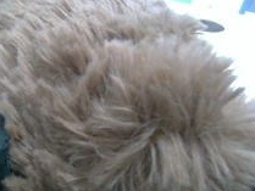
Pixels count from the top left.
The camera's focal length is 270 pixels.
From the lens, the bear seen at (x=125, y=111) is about 6.7 cm away.
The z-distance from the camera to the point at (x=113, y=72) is 7.1 cm.
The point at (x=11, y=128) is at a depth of 6.9 cm.
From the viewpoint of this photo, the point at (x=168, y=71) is 7.2 cm away.
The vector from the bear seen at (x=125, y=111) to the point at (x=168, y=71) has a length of 1.6 cm.
